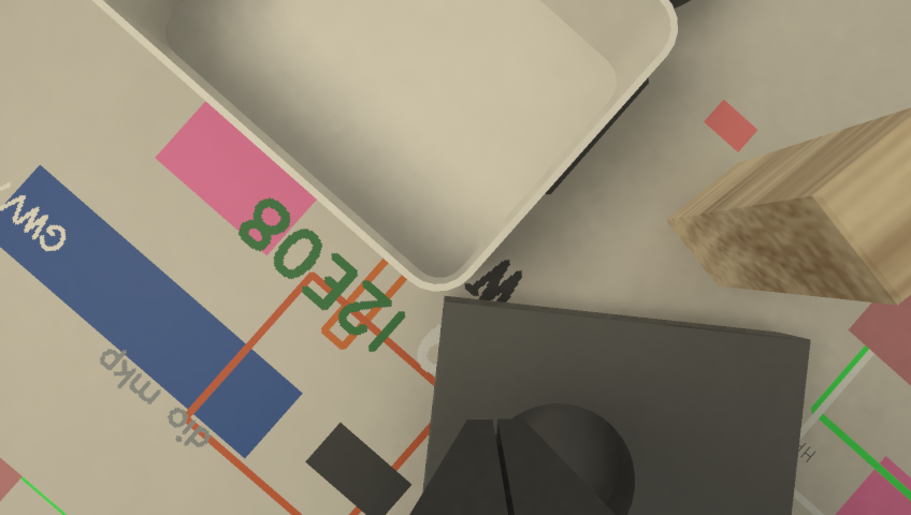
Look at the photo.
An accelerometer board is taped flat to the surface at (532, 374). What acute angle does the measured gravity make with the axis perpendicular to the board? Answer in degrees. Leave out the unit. 0
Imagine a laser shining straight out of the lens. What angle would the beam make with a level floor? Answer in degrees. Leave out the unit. 89
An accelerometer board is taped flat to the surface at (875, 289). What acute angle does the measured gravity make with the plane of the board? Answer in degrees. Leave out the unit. 0
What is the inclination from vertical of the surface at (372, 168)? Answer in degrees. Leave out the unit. 90
